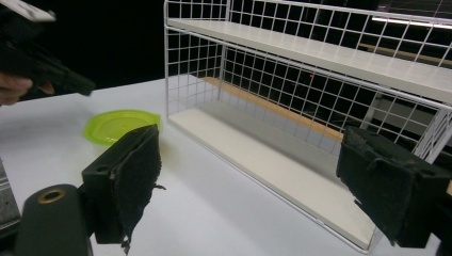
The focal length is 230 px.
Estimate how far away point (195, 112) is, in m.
0.51
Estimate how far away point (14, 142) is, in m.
0.38
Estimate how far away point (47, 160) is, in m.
0.35
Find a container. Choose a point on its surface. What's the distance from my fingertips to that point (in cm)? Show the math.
Where the fingertips would meet: pixel (243, 145), depth ~ 11.2 cm
Container: pixel (119, 125), depth ~ 34.1 cm
Ahead = object depth - fingertip depth = 34.1 - 11.2 = 22.9 cm
Right of the fingertips ~ -16.4 cm
Down from the fingertips ~ -1.3 cm
Total distance = sqrt(ahead**2 + right**2 + down**2) = sqrt(22.9**2 + (-16.4)**2 + (-1.3)**2) = 28.2 cm
